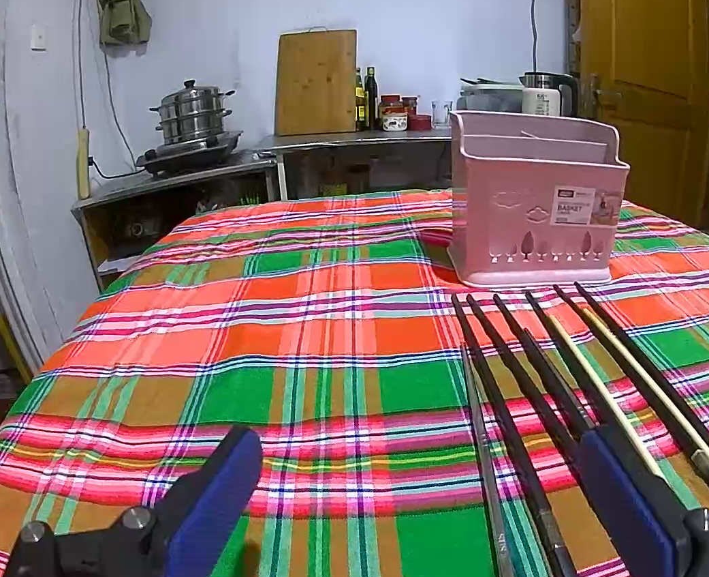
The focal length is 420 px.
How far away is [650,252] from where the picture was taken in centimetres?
37.0

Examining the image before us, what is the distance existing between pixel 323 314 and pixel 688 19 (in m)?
2.115

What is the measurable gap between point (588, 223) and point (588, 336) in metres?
0.111

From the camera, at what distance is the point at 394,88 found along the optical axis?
1.595m

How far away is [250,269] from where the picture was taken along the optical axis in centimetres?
39.6

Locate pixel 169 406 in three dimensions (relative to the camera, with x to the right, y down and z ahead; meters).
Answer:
(-0.116, 0.070, 0.233)

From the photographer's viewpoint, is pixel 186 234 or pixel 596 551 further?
pixel 186 234

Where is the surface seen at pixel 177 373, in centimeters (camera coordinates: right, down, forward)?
(-12.0, 5.4, 26.0)

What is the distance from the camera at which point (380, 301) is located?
32.0cm

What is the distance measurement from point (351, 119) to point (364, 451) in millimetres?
1553

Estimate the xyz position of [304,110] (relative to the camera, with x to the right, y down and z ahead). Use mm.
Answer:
(-217, -705, 1559)

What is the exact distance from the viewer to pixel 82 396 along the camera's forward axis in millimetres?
242

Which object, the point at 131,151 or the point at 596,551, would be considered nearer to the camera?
the point at 596,551

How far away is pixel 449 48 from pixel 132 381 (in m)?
1.753

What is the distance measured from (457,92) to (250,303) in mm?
1619

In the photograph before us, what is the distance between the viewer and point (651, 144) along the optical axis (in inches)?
55.16

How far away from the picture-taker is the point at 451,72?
1579 millimetres

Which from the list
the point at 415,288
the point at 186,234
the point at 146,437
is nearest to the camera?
the point at 146,437

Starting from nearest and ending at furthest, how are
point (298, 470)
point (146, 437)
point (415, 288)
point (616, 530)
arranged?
point (616, 530), point (298, 470), point (146, 437), point (415, 288)

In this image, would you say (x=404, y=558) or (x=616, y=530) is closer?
(x=616, y=530)

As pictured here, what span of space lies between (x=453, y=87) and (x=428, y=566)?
1801 millimetres

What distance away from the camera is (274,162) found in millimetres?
1228

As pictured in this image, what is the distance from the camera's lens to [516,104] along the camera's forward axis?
4.631 feet
